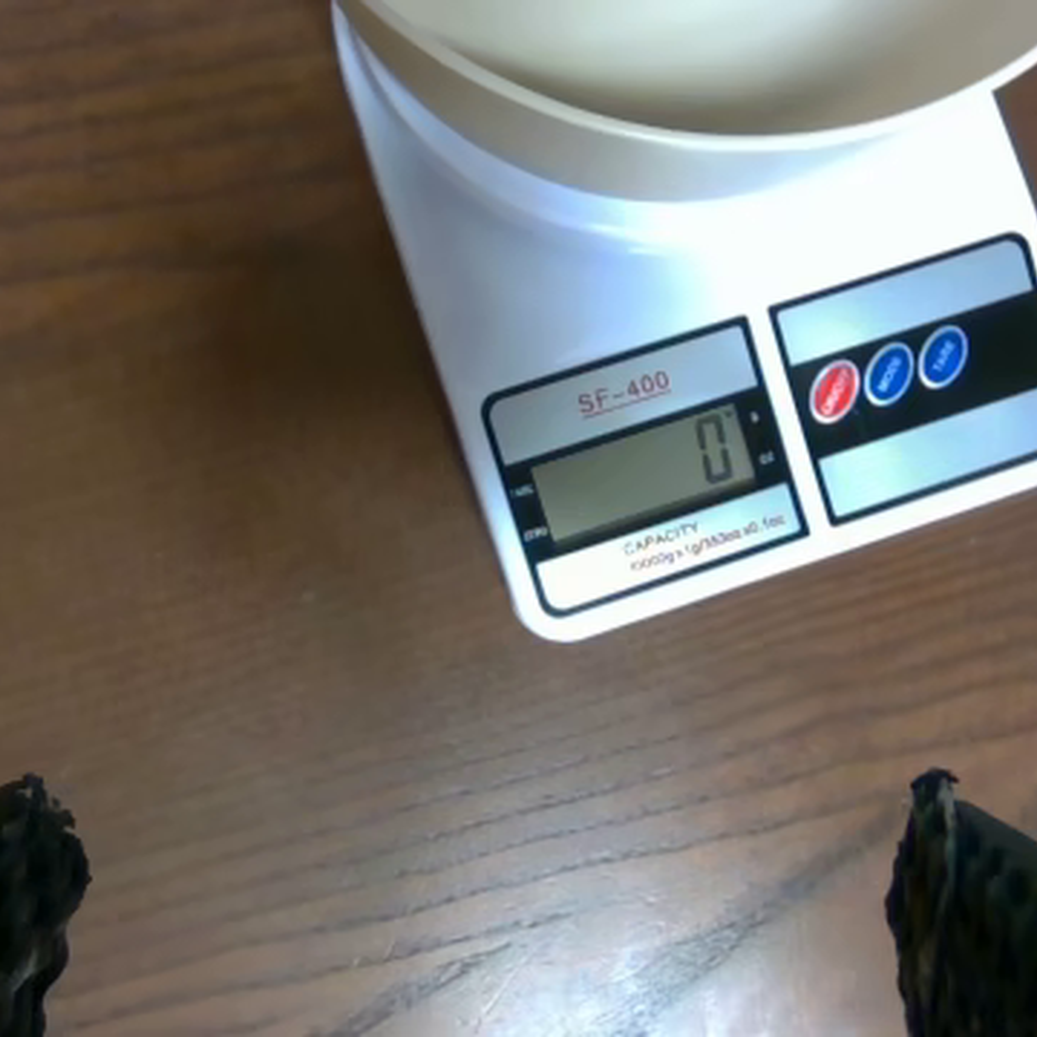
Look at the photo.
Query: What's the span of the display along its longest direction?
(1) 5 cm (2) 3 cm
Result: (1)
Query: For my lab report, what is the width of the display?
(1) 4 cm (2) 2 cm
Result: (2)
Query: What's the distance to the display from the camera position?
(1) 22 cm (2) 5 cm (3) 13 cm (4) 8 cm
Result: (1)
